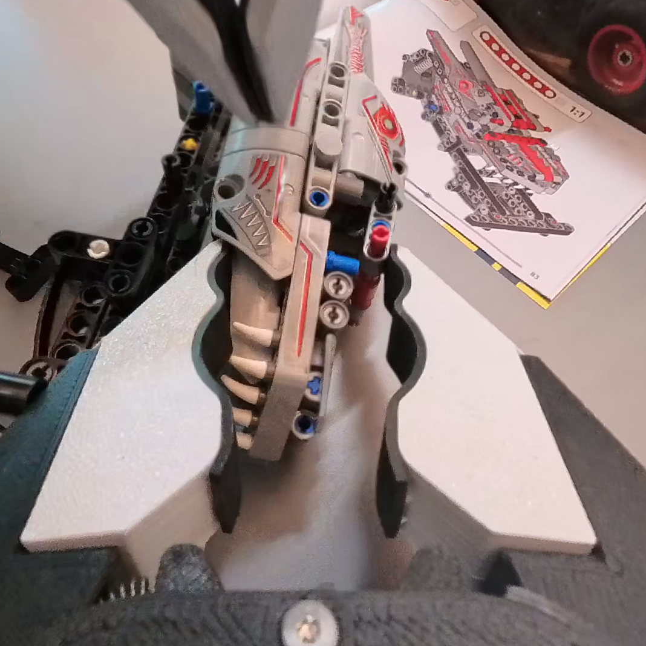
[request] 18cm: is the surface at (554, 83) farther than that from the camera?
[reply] yep
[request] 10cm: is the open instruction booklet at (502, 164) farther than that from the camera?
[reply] yep
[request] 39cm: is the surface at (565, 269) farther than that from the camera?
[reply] nope
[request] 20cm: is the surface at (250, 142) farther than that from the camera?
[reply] nope
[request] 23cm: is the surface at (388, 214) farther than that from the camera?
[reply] nope
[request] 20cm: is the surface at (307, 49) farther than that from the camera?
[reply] nope
